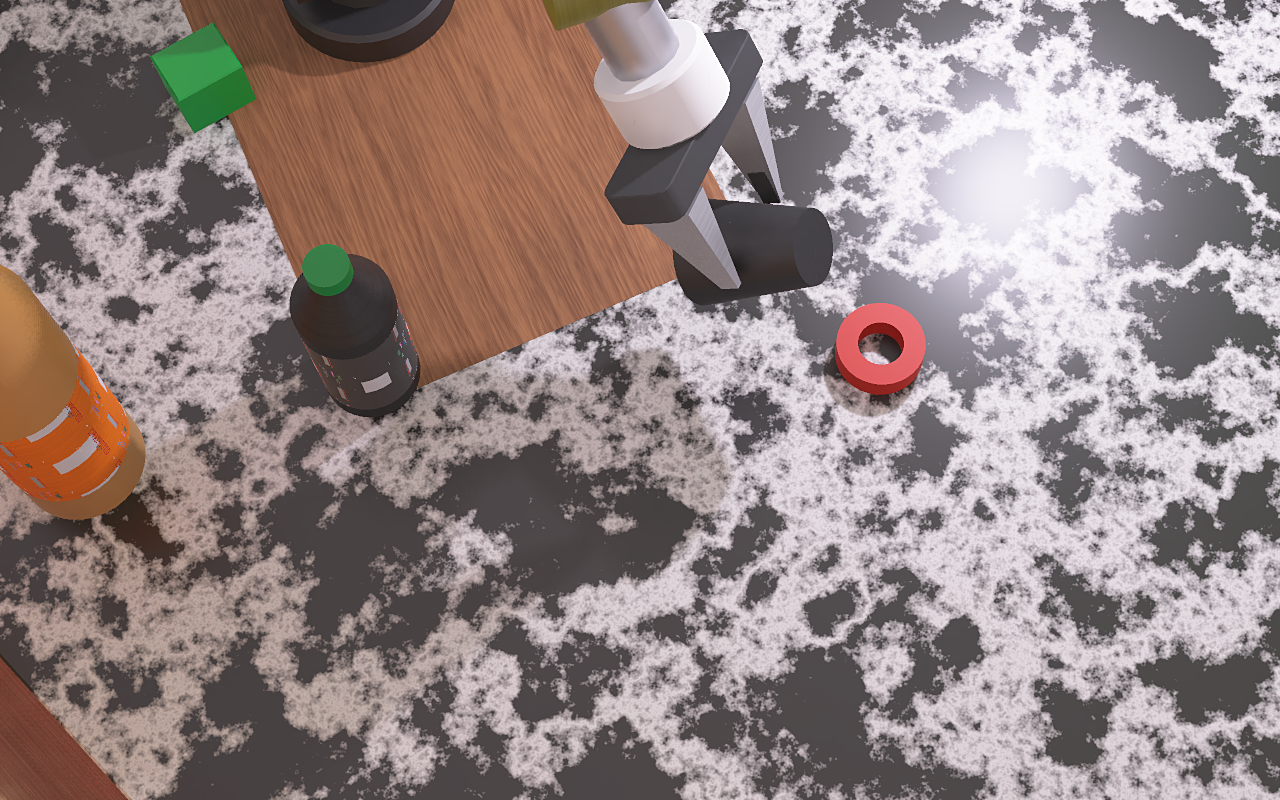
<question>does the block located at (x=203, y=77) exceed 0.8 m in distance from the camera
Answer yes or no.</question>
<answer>yes</answer>
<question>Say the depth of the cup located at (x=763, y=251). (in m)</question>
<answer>It's roughly 1.25 m from the lens.</answer>
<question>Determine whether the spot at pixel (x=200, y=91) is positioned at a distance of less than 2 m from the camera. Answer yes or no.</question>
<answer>yes</answer>
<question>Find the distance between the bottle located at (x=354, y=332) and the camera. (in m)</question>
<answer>About 1.26 m.</answer>
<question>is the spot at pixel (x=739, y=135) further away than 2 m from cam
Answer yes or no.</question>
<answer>no</answer>
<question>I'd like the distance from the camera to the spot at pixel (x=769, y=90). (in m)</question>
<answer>I'd say 1.46 m.</answer>
